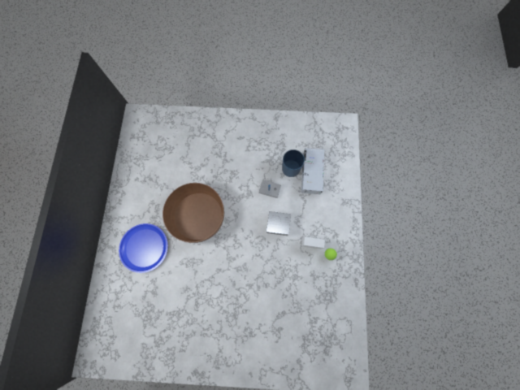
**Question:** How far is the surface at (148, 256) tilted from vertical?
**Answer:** roughly 90°

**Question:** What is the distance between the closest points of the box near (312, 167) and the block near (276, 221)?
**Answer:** roughly 9.3 cm

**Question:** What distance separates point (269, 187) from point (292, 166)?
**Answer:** roughly 13.9 cm

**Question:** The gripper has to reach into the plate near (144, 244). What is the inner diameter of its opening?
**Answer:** roughly 15.2 cm

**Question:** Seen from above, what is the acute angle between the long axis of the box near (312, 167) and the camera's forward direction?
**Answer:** roughly 6°

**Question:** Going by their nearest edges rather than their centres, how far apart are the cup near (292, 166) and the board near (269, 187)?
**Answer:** roughly 4.2 cm

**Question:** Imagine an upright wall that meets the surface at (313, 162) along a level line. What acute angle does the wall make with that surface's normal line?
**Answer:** roughly 0°

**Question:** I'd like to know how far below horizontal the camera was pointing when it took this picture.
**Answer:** roughly 75°

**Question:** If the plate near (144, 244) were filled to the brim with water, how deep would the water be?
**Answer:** roughly 1.2 cm

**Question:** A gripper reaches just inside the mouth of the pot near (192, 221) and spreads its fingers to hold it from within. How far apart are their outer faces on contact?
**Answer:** roughly 19.0 cm

